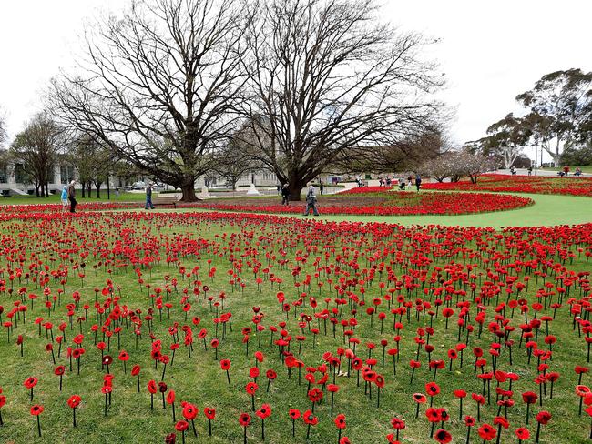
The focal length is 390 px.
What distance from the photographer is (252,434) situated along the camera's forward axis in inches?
105

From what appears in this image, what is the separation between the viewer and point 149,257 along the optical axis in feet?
23.2

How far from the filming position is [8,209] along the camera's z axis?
2145 cm

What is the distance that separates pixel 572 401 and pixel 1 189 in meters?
82.8

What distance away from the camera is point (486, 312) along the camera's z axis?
4.86 m

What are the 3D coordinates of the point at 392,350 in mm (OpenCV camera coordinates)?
(731, 971, 2939)

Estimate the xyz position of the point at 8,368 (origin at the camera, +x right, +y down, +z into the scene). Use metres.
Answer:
(-2.61, 1.34, 3.54)

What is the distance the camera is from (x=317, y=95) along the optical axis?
92.4 ft

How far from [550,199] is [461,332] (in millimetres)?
23048

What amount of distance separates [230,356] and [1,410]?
1.79 meters

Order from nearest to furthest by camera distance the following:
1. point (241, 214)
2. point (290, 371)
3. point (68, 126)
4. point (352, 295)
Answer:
point (290, 371)
point (352, 295)
point (241, 214)
point (68, 126)

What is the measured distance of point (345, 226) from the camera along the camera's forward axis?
11.8m

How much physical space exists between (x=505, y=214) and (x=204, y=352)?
15.6 m

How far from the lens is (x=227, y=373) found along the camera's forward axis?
331 centimetres

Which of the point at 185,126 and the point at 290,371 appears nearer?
the point at 290,371

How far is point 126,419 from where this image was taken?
282 centimetres

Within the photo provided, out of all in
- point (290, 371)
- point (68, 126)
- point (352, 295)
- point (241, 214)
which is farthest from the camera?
point (68, 126)

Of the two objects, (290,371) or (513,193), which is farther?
(513,193)

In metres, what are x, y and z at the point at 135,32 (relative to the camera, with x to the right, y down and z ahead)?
(-11.89, -14.04, 28.84)

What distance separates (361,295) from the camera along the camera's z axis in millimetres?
5664

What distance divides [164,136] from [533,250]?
88.9 ft

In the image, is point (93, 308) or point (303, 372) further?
point (93, 308)

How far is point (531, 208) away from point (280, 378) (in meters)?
18.7
